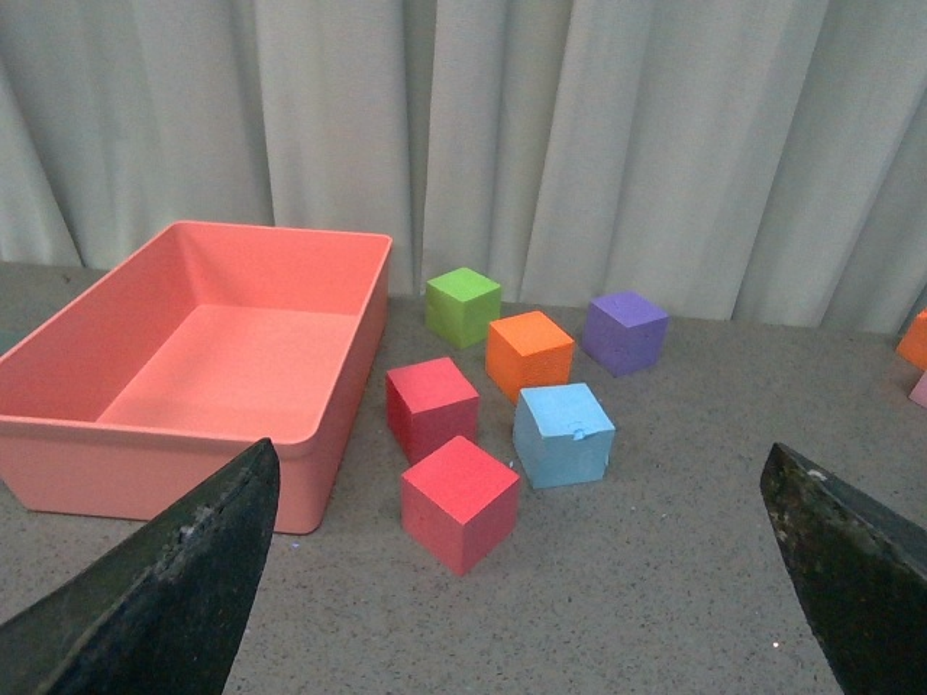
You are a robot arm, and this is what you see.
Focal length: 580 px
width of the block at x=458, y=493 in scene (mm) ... 79
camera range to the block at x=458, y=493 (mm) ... 381
